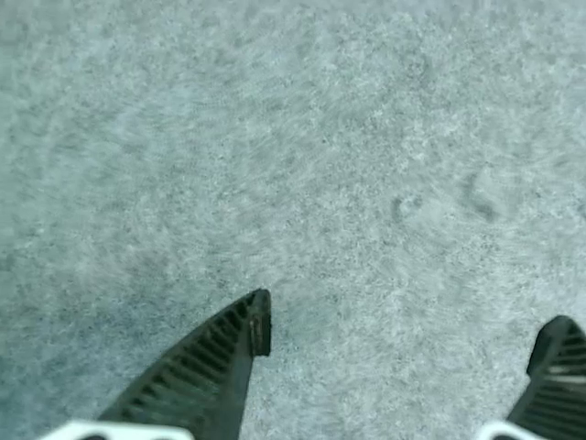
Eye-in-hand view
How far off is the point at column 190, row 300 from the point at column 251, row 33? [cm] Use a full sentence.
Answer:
The distance of the point at column 251, row 33 from the point at column 190, row 300 is about 13 centimetres.
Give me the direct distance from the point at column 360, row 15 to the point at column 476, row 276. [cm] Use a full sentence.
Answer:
As the crow flies, the point at column 360, row 15 to the point at column 476, row 276 is 14 centimetres.
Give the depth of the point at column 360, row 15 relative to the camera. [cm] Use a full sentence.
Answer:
The distance between the lens and the point at column 360, row 15 is 20 centimetres.
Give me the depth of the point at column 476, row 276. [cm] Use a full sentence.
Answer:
The photo places the point at column 476, row 276 at a depth of 19 centimetres.
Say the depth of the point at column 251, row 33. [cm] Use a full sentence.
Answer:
The point at column 251, row 33 has a depth from the camera of 20 centimetres.
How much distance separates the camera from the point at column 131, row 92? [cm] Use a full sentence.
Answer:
The distance from the camera to the point at column 131, row 92 is 19 centimetres.
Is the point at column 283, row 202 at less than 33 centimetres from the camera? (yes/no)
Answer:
Yes.
